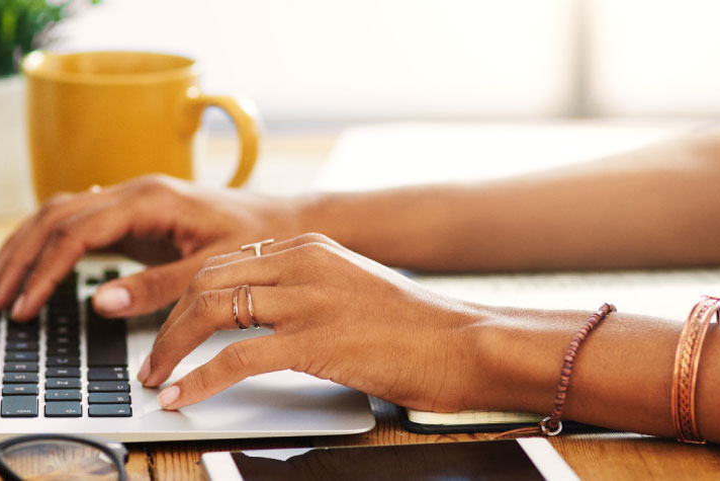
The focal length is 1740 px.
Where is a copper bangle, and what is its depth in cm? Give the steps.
Pixel: (692, 363)
Endpoints: (678, 438), (710, 297)
Apparent size = √((710 − 678)² + (438 − 297)²) = 145 px
Real size ≈ 5.7 cm
Distance from the camera = focal length × real size ÷ apparent size = 1740 × 5.7 ÷ 145 = 68.4 cm
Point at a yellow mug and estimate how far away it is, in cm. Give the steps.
Pixel: (121, 118)
Endpoints: (27, 116), (256, 122)
Apparent size = √((256 − 27)² + (122 − 116)²) = 229 px
Real size ≈ 12.5 cm
Distance from the camera = focal length × real size ÷ apparent size = 1740 × 12.5 ÷ 229 = 95.0 cm
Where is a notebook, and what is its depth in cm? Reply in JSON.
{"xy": [641, 297], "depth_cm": 79.3}
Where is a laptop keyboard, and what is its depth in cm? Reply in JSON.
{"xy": [5, 355], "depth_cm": 77.0}
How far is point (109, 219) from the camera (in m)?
0.850
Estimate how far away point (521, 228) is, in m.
0.878
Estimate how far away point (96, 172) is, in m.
0.954
